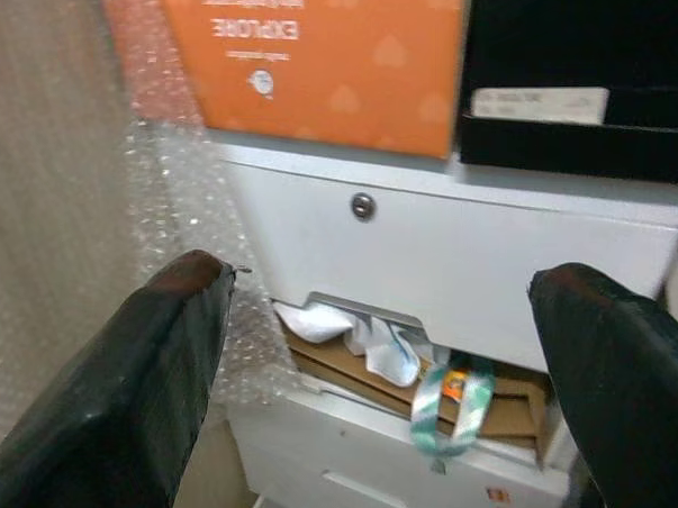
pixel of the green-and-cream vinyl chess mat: green-and-cream vinyl chess mat not found
green ribbon pixel: column 452, row 400
